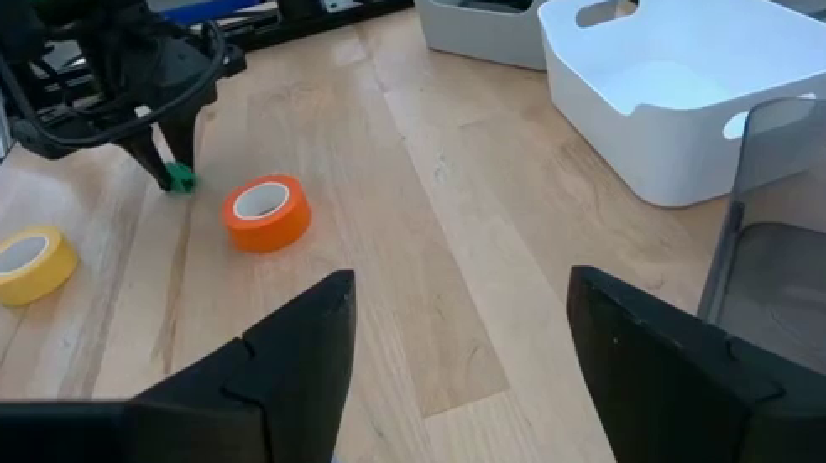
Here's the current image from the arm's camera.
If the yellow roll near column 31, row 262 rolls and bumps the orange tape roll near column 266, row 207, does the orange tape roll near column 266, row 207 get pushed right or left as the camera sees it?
right
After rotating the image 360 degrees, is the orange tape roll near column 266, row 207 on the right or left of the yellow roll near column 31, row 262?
right
